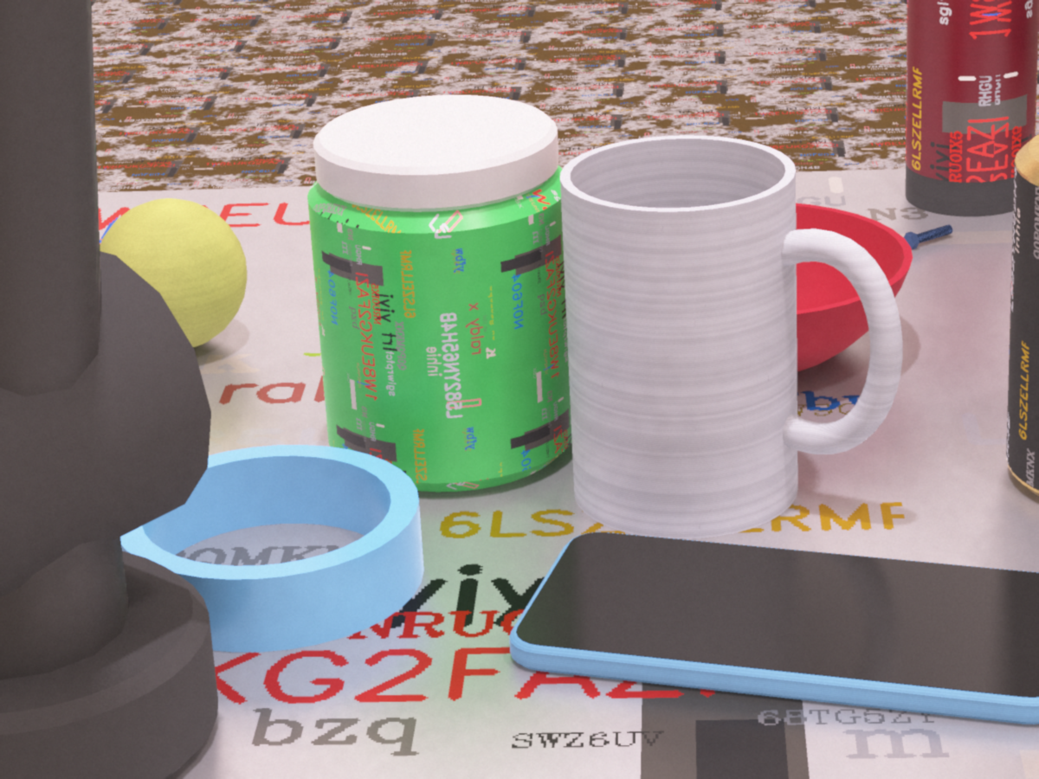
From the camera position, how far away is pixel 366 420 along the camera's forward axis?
84.4 centimetres

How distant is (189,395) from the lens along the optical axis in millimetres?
684

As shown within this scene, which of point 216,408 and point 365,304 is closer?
point 365,304

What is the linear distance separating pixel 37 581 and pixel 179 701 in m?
0.051

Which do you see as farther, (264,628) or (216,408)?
(216,408)

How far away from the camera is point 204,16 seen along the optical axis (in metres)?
4.656

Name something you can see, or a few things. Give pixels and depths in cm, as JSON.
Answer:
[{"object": "mug", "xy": [700, 335], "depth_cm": 78.4}]

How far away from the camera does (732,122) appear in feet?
12.905

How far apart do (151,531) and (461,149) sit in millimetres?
154

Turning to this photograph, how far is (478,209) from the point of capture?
0.813 metres

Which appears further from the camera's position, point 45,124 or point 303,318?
point 303,318

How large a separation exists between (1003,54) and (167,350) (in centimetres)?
47.7

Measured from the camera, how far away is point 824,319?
88.6 centimetres

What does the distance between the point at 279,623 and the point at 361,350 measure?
11.5 centimetres

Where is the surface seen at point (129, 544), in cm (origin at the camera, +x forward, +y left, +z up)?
(77.3, 11.6, -4.6)

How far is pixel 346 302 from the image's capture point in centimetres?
83.1

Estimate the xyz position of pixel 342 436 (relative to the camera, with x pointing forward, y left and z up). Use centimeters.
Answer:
(85.8, 5.9, -1.6)

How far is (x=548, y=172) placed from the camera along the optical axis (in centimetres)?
82.9
